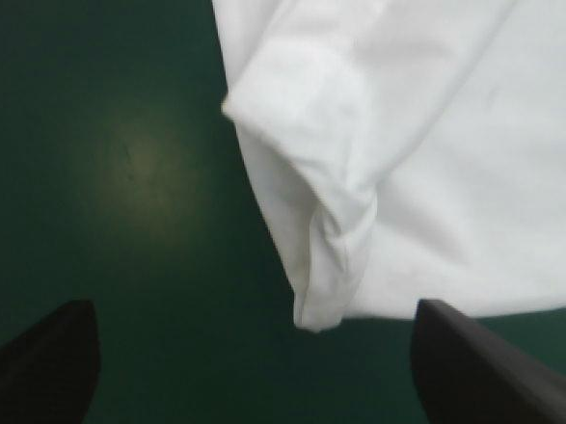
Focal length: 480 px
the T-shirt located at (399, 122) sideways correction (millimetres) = 42 right
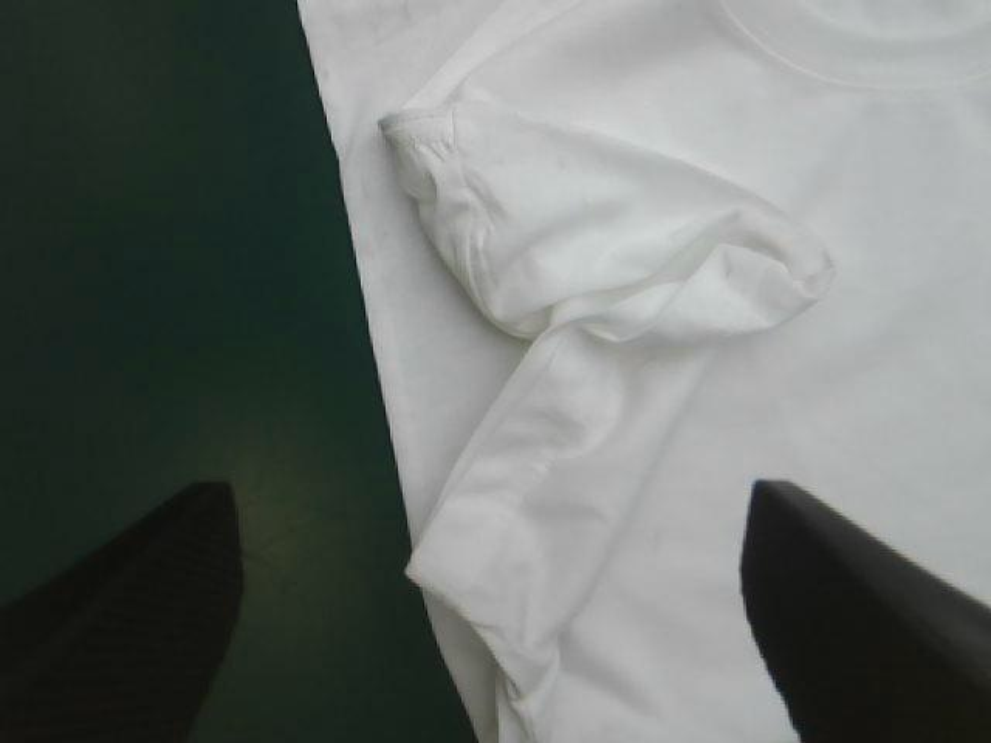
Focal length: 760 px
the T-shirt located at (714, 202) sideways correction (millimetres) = 77 right
